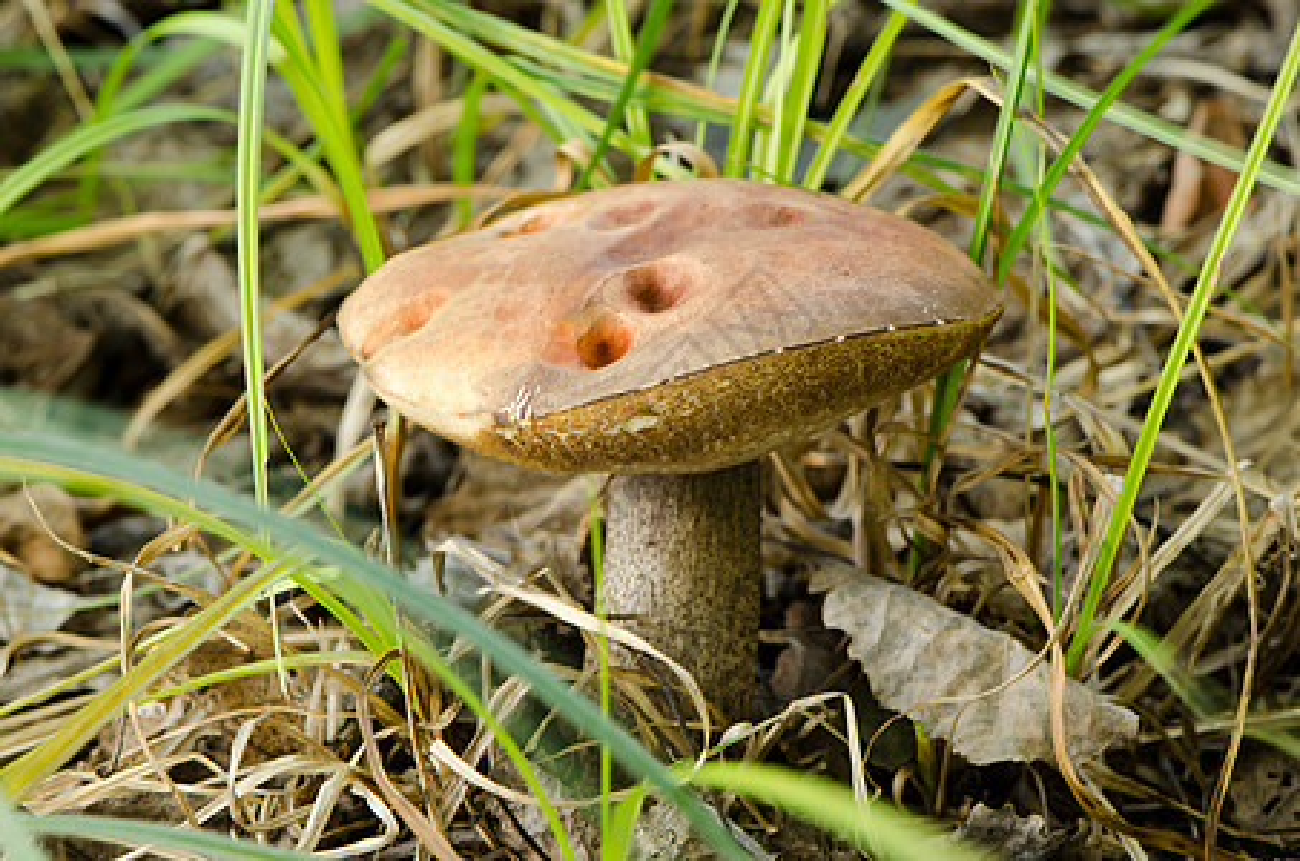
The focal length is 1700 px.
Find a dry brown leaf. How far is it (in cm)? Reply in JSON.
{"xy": [962, 675], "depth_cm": 26.7}
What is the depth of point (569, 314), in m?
0.235
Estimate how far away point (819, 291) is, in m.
0.228
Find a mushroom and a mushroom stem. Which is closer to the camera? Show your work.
Mushroom: at (667, 368), depth ≈ 22.1 cm
Mushroom stem: at (690, 572), depth ≈ 27.2 cm
Depths: 22.1 < 27.2
Closer to the camera: mushroom
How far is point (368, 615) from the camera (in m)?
0.248
